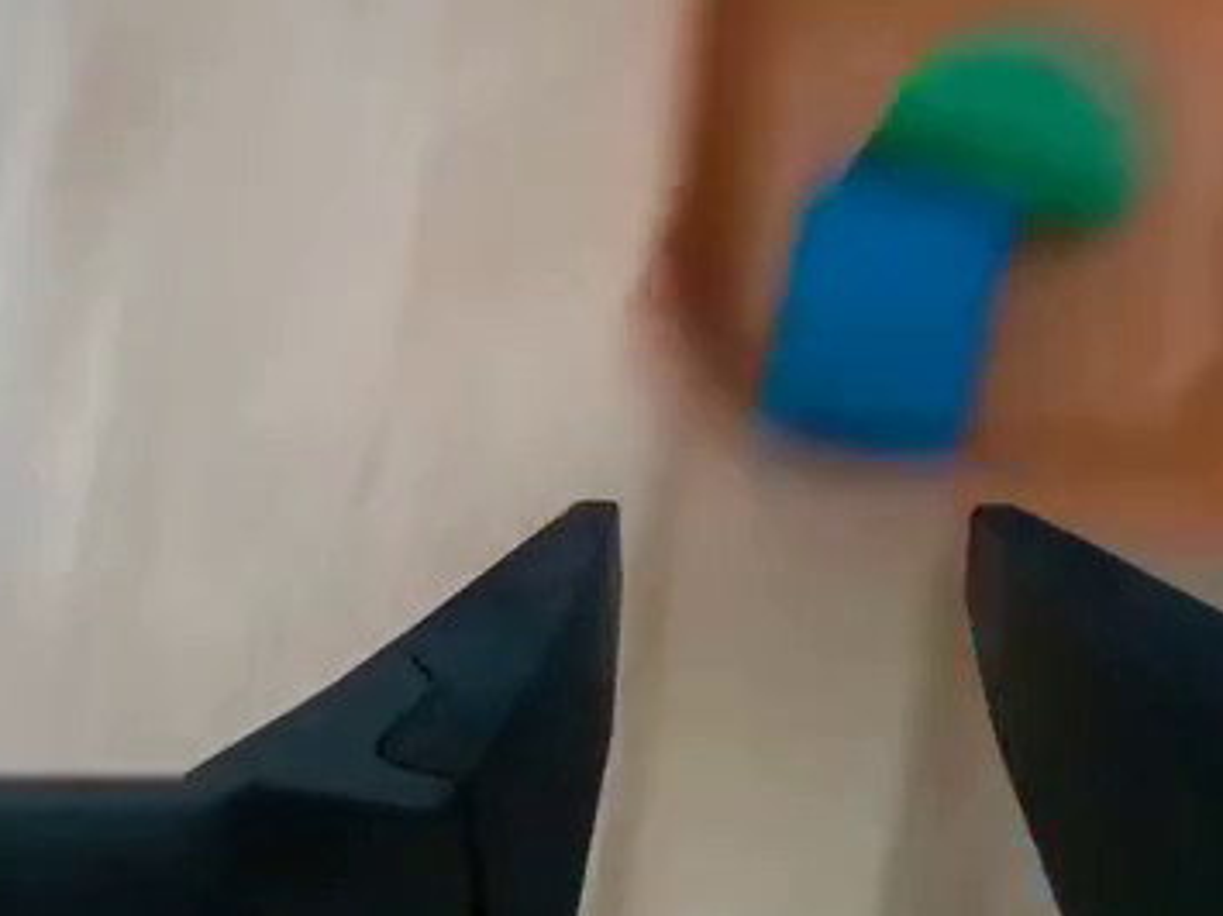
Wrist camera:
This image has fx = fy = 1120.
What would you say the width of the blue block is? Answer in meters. approximately 0.032 m
